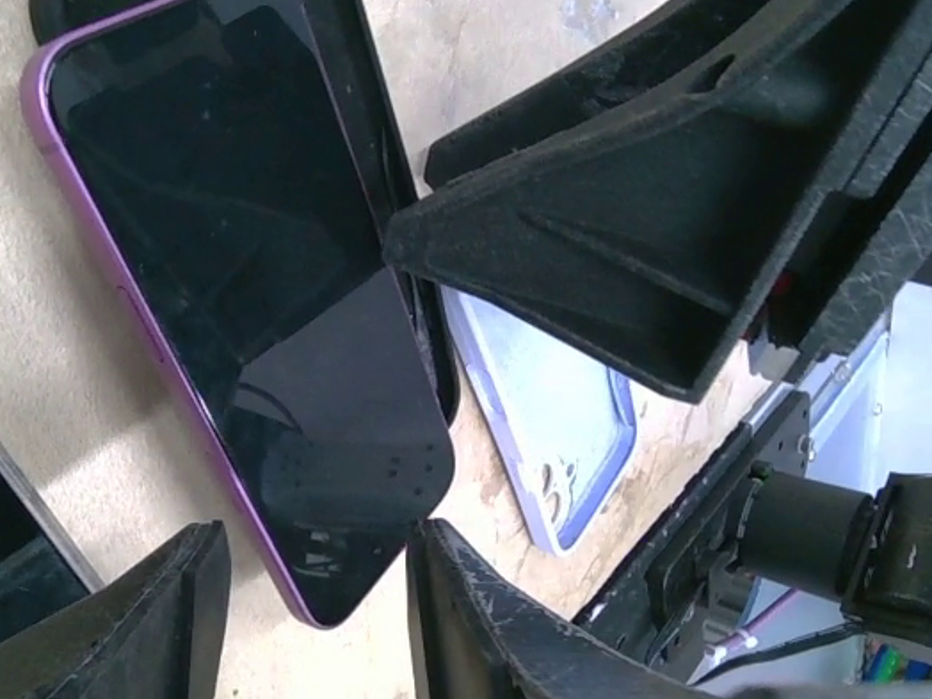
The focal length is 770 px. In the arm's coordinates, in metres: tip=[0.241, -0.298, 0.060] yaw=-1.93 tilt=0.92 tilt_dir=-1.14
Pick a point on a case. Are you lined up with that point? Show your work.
Case: at (377, 134)
Going straight down, the gripper lands at: (225, 494)
Gap right in the picture ≈ 0.054 m
Gap up in the picture ≈ 0.082 m
Picture right, in the arm's axes = (cos(yaw), sin(yaw)) = (cos(-1.93), sin(-1.93)) = (-0.352, -0.936)
Picture up, in the arm's axes = (-sin(yaw), cos(yaw)) = (0.936, -0.352)
Move = gap right × picture right + gap up × picture up = 0.054 × (-0.352, -0.936) + 0.082 × (0.936, -0.352) = (0.058, -0.079) m
Target = tip + move = (0.241, -0.298) + (0.058, -0.079) = (0.299, -0.377) m
Distance to move = √(0.058² + (-0.079)²) = 0.098 m
Lined up (within 0.02 m)? 0.098 ≥ 0.02, so no
